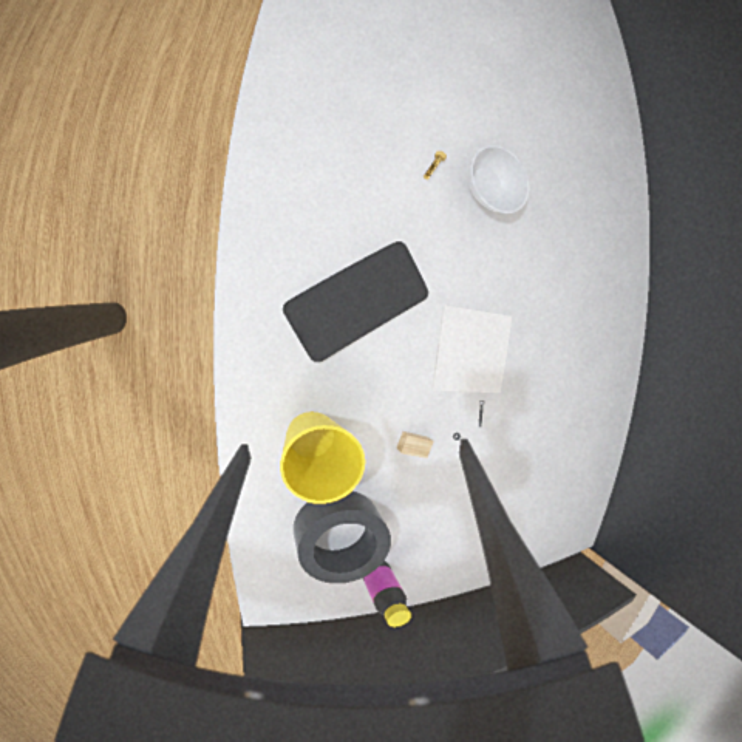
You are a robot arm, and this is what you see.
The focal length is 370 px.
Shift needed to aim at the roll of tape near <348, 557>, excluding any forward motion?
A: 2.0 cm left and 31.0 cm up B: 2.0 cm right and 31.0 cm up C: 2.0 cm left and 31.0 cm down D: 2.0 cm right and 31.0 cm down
C

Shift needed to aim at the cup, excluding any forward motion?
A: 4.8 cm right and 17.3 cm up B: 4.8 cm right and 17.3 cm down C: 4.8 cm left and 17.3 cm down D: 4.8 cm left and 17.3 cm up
C

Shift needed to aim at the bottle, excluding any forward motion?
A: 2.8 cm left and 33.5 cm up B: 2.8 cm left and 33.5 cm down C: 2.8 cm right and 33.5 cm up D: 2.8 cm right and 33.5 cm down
D

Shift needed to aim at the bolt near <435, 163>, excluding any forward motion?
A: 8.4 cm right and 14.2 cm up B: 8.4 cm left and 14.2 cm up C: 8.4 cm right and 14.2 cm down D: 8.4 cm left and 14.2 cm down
A

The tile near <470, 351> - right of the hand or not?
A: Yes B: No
A

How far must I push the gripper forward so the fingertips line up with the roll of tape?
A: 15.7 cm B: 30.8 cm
A

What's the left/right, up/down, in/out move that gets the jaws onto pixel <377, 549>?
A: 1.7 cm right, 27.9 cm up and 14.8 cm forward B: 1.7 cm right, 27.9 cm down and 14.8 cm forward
B

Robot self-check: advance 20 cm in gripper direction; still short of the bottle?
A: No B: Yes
A

